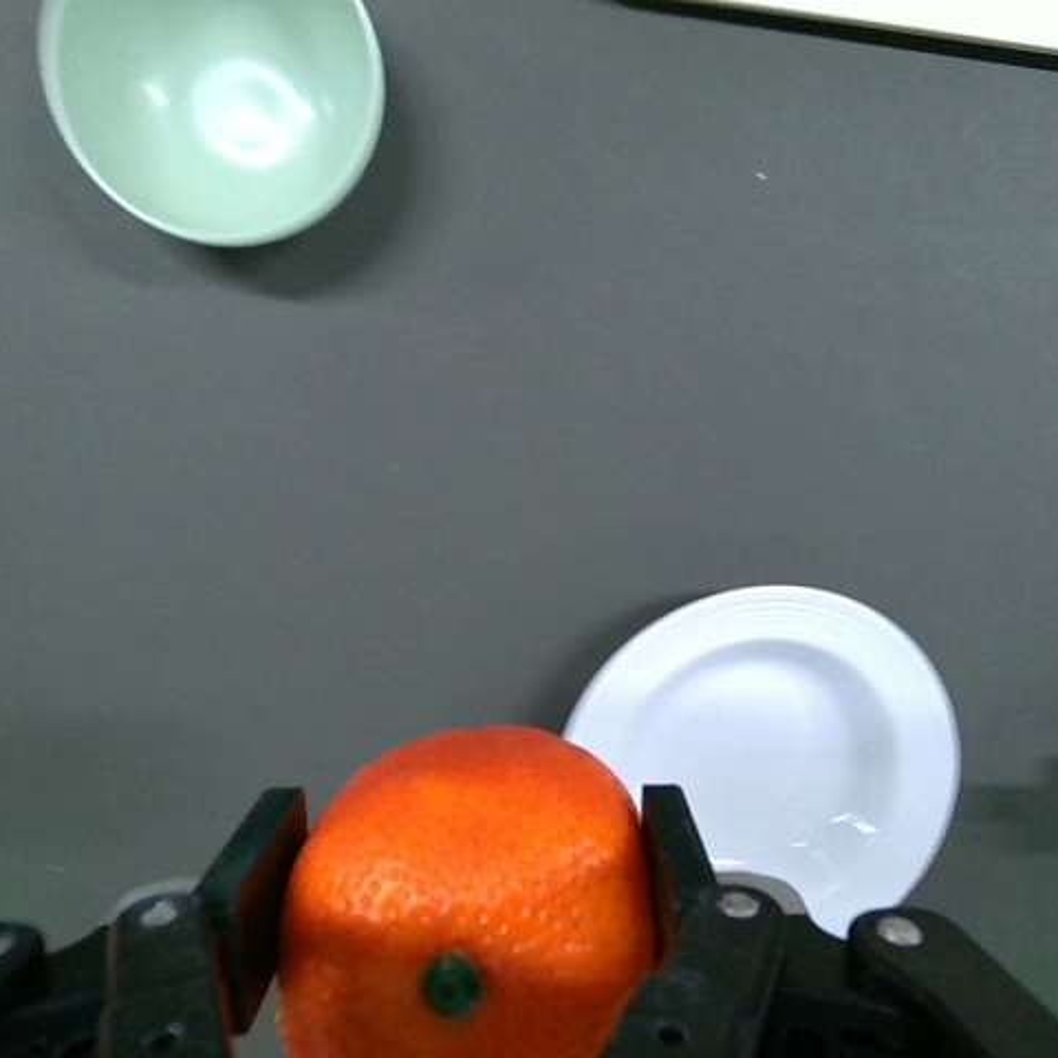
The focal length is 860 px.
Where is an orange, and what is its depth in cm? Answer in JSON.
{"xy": [466, 904], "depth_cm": 12.2}
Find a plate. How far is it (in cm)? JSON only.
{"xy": [794, 710], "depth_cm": 47.5}
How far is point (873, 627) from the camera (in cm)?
45.0
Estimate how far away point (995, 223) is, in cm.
45.4
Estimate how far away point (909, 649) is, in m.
0.456
